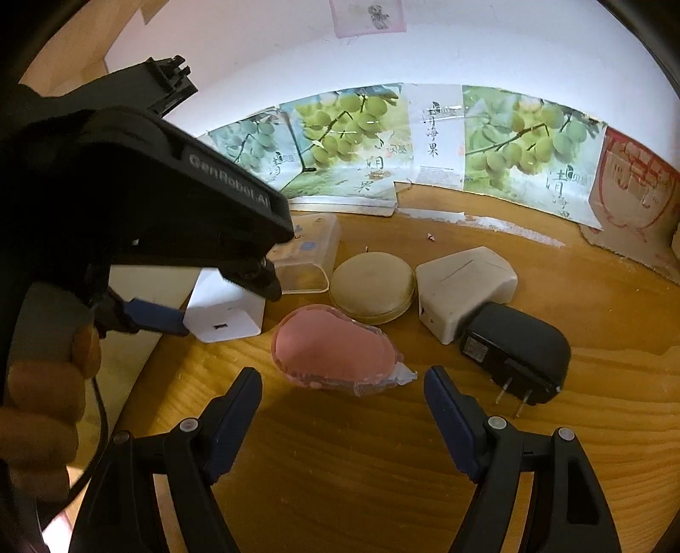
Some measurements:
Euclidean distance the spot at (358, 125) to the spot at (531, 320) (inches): 10.4
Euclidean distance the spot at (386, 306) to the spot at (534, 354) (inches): 3.3
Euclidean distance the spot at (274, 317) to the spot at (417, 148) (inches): 9.1
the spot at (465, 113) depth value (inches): 7.5
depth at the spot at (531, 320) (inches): 4.3
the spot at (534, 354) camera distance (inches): 3.9
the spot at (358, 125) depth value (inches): 9.8
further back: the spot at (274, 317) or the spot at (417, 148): spot at (417, 148)
